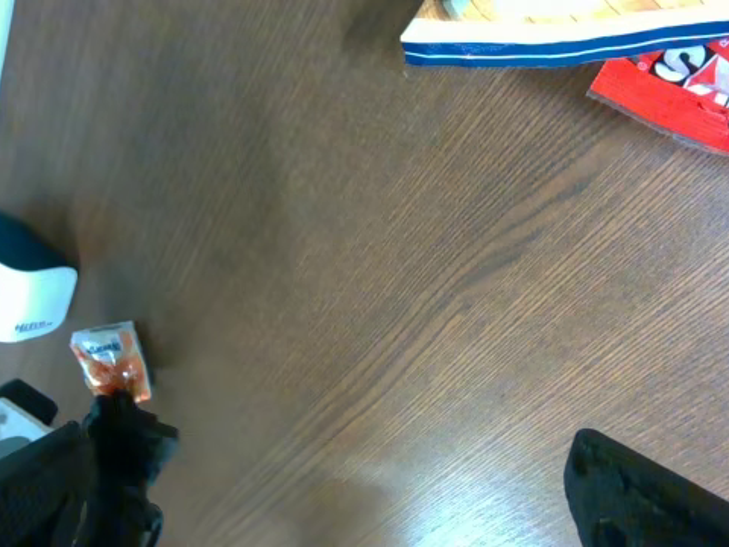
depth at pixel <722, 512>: 0.066 metres
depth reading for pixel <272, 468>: 0.421 metres
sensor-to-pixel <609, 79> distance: 0.215 metres
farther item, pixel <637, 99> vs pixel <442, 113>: pixel <442, 113>
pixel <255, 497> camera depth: 0.441 metres
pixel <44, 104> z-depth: 0.395 metres
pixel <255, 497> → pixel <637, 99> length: 0.417 metres
